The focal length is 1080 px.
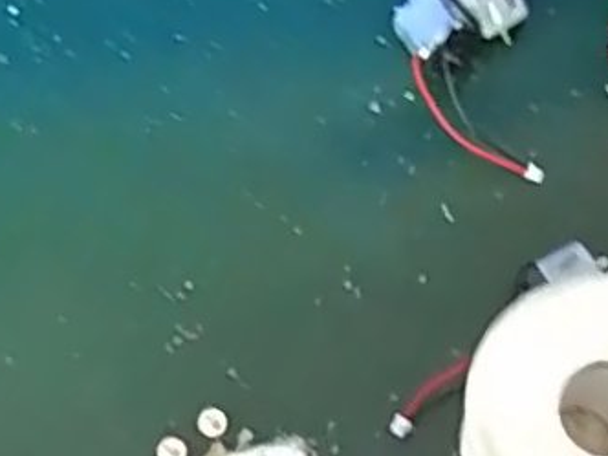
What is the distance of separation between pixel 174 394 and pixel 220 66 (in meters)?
0.106

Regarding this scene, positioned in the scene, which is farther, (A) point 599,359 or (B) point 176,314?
(B) point 176,314

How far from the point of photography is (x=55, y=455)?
0.320 m

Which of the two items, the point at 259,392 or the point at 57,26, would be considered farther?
the point at 57,26

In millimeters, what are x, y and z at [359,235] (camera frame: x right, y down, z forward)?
(17, 2, 327)

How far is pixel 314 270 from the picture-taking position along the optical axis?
326 mm

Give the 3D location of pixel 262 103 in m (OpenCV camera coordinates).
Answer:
(-0.012, -0.039, 0.349)

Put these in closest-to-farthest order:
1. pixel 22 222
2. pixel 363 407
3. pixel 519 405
pixel 519 405 < pixel 363 407 < pixel 22 222

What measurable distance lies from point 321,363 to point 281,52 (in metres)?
0.103

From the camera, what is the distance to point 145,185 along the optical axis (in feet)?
1.129

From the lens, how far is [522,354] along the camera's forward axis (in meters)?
0.246

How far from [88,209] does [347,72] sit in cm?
9.1

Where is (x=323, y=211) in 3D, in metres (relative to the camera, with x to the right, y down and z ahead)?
(0.006, -0.005, 0.332)

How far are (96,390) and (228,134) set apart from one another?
89mm

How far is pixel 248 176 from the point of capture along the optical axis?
0.340m

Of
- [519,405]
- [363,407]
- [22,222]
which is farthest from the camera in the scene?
[22,222]

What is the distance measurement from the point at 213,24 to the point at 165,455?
13.9cm

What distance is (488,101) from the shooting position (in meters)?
0.333

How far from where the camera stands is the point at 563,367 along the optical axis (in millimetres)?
244

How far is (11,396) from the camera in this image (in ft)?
1.077

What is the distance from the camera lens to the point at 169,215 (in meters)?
0.340

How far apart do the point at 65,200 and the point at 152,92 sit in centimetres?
4.4
